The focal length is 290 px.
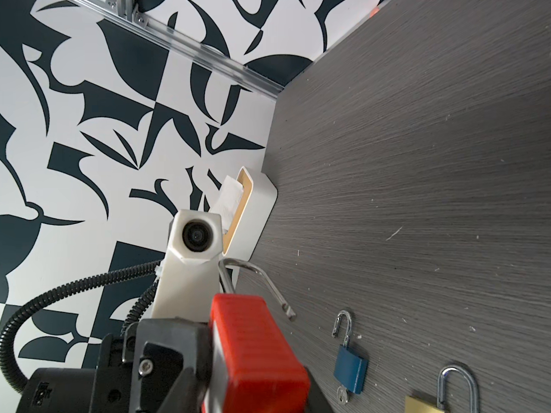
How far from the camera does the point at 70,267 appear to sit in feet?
1.932

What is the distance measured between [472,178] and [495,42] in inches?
5.03

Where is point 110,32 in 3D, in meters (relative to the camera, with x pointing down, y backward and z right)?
(-0.380, -0.652, -0.388)

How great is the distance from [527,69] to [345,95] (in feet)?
0.834

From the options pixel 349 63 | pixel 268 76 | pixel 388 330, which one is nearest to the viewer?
pixel 388 330

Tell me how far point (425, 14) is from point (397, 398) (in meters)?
0.419

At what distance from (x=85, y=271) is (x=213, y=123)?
0.457 metres

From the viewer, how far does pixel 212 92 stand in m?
0.762

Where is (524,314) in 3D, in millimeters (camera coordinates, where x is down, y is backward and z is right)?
(73, -225, 175)

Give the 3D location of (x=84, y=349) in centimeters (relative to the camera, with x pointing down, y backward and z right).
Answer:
(29.7, -59.3, -42.5)

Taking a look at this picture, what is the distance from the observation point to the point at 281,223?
0.578 meters

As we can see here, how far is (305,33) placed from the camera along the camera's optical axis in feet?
2.052

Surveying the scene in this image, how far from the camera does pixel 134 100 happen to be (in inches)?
26.38

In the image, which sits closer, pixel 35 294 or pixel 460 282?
pixel 460 282

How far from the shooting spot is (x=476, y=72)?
31.1 cm

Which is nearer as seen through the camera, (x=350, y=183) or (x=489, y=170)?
(x=489, y=170)

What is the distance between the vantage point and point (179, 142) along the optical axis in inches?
28.18

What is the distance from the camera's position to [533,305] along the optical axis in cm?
22.3

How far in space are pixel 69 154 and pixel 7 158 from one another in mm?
110

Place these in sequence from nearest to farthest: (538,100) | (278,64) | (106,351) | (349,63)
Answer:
(106,351) < (538,100) < (349,63) < (278,64)

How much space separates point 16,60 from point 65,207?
11.91 inches

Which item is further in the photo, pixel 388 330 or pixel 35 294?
pixel 35 294

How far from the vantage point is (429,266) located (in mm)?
296
